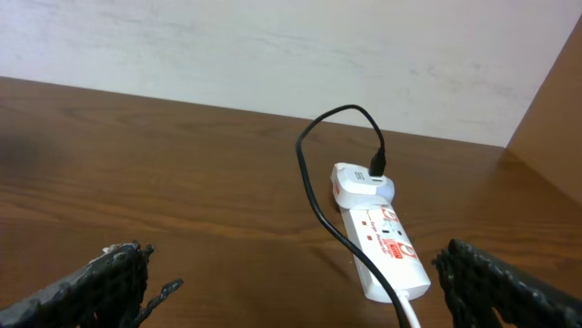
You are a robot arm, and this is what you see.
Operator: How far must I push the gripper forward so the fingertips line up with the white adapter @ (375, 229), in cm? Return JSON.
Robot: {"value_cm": 19.6}
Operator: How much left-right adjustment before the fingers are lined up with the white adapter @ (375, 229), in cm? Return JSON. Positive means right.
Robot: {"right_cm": 9.5}
